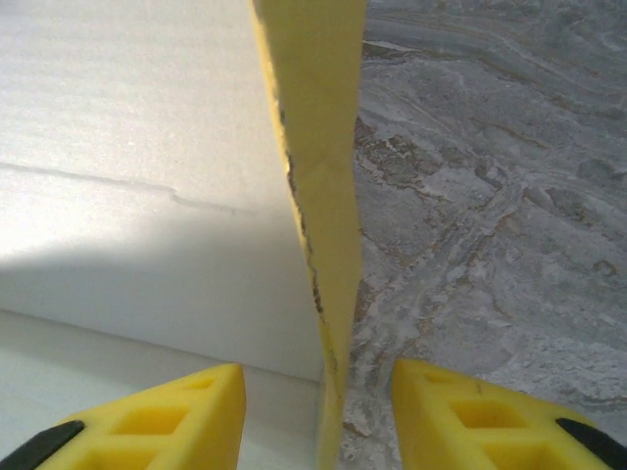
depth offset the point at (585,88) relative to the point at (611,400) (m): 0.075
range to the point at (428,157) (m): 0.318
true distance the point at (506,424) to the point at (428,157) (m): 0.276
